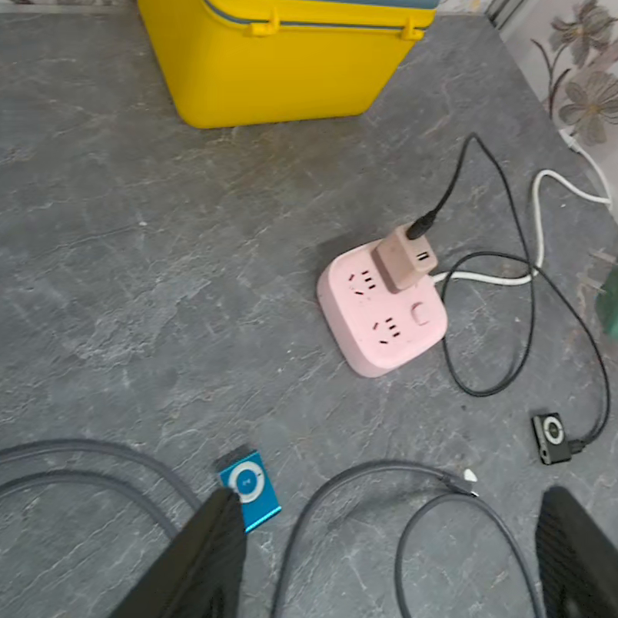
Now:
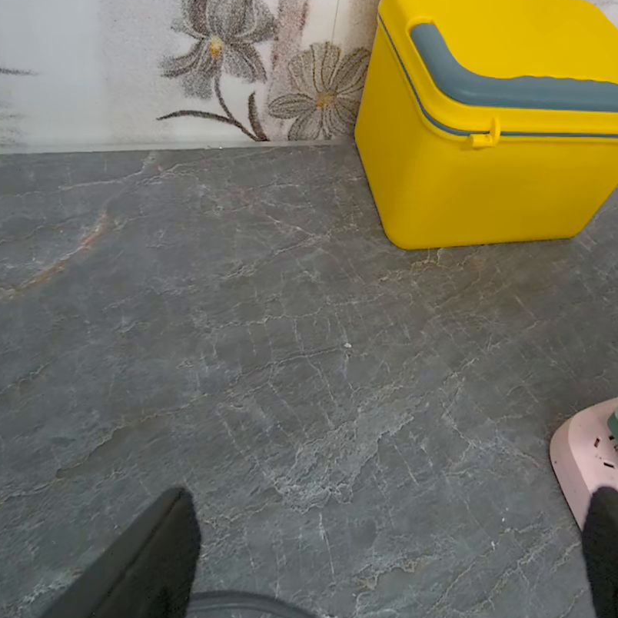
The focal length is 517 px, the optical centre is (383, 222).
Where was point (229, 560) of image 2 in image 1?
[36, 419]
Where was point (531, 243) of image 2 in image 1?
[322, 120]
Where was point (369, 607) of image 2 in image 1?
[173, 431]
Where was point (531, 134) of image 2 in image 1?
[310, 24]
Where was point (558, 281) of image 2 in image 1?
[344, 154]
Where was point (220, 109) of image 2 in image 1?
out of view
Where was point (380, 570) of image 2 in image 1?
[182, 403]
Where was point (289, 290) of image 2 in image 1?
[75, 173]
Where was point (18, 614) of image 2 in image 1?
out of view
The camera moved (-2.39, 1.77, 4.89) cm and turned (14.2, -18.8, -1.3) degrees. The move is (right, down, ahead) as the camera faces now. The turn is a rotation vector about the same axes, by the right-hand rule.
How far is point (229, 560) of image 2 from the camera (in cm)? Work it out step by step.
In image 1: (36, 419)
Lens distortion: small, but non-square pixels can throw off triangulation
Estimated depth ≈ 26.7 cm
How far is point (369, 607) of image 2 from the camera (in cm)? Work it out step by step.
In image 1: (173, 431)
Lens distortion: small, but non-square pixels can throw off triangulation
Estimated depth ≈ 27.2 cm
